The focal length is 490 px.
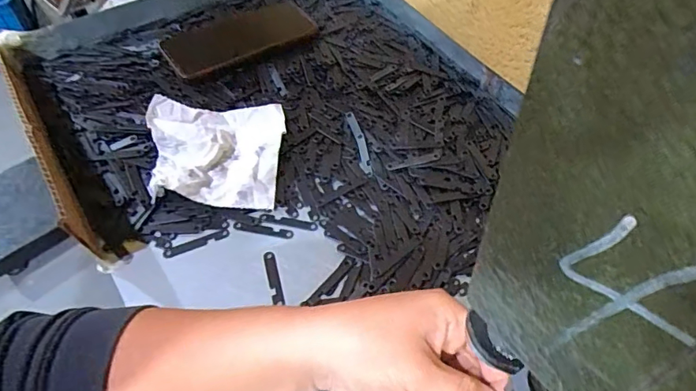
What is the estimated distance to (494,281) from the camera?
0.123 m

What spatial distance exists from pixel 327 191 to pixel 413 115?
0.125 m

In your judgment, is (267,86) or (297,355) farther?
(267,86)

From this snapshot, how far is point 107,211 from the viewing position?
0.454m

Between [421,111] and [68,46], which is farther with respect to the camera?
[68,46]

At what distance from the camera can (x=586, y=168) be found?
0.077 metres

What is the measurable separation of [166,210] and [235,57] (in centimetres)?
19.1

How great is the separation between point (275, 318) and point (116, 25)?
0.453m

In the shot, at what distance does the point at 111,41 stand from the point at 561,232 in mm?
608

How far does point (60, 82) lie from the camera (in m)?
0.549

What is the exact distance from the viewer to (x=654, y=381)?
0.286ft

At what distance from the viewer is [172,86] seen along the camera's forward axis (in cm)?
53.3

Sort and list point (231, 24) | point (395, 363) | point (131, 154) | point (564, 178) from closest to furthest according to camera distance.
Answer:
point (564, 178), point (395, 363), point (131, 154), point (231, 24)

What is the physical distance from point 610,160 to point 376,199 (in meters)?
0.378

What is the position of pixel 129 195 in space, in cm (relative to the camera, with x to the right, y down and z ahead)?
(-18.6, -0.1, 46.1)

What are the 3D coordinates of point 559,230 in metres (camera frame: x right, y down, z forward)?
(0.041, 0.007, 0.091)

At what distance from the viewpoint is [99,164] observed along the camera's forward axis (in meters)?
0.482

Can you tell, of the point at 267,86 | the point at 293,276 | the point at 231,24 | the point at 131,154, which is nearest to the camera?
the point at 293,276

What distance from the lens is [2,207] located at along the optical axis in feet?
4.665

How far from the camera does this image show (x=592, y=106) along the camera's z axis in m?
0.069

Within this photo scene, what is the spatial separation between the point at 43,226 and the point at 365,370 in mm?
1312

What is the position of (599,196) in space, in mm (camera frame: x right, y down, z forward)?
(42, 0, 77)
